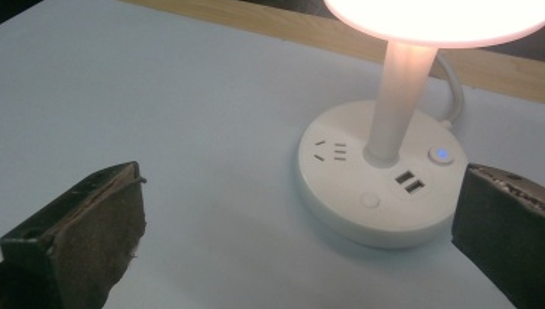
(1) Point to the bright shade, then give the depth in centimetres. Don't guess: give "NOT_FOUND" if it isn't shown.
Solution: column 446, row 6, 11.2 cm
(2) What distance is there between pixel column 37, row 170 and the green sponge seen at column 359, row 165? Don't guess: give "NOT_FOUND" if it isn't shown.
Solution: NOT_FOUND
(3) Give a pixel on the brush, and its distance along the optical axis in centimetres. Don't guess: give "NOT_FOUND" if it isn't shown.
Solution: NOT_FOUND
